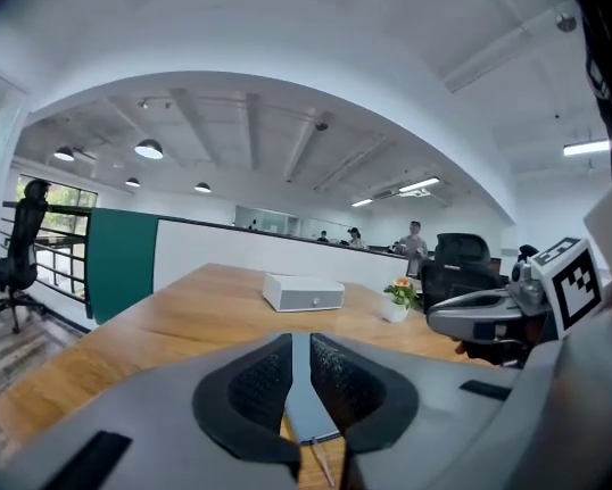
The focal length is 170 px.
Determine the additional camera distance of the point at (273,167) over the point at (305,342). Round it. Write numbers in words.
four hundred ninety-three centimetres
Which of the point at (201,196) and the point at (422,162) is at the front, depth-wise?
the point at (422,162)
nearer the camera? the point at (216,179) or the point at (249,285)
the point at (249,285)
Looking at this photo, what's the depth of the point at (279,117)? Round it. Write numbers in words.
three hundred twenty-eight centimetres
